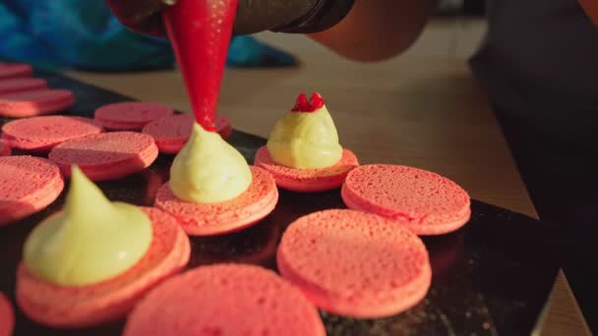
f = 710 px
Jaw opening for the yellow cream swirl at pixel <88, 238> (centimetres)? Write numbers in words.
Three centimetres.
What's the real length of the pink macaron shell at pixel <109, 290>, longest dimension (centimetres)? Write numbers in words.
Four centimetres.
